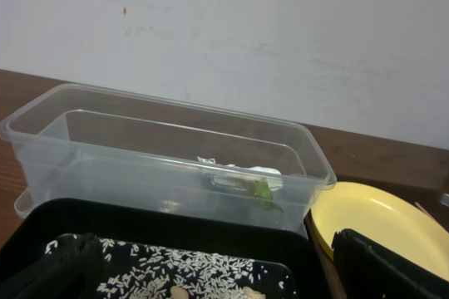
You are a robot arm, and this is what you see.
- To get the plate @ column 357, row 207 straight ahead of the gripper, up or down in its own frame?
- You'd move down.
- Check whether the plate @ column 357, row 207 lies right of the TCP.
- yes
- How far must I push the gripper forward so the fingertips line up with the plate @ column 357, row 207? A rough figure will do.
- 24cm or so.
